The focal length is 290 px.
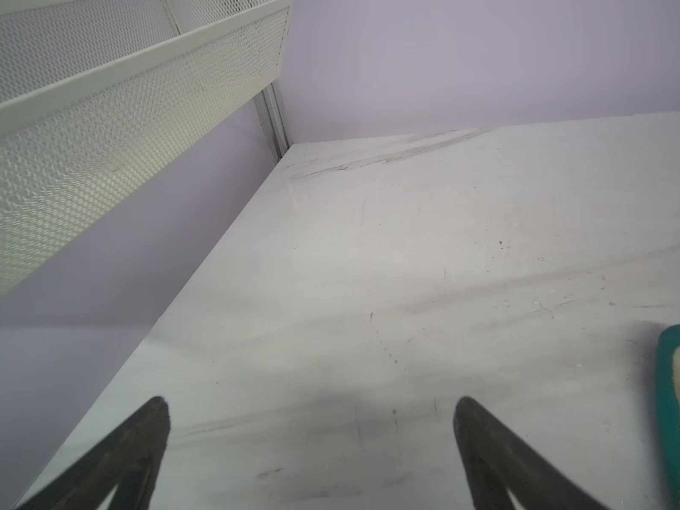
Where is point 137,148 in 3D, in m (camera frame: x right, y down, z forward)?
(-0.108, -0.053, 0.143)

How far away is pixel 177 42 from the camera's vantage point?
5.45 inches

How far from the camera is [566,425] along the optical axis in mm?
163

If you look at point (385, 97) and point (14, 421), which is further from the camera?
point (385, 97)

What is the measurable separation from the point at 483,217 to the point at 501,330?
0.12 meters

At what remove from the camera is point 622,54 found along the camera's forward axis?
34.6 centimetres

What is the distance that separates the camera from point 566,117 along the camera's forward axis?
396 millimetres

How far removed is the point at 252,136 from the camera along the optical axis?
0.45 metres

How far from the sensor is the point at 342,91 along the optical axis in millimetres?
449

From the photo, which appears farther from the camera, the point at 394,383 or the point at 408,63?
the point at 408,63

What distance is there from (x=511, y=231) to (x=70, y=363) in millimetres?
405

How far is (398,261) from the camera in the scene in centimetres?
26.6

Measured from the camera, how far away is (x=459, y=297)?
22.9 cm

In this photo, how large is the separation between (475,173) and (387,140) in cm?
15.2

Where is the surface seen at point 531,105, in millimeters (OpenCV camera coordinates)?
(248, -184, 397)
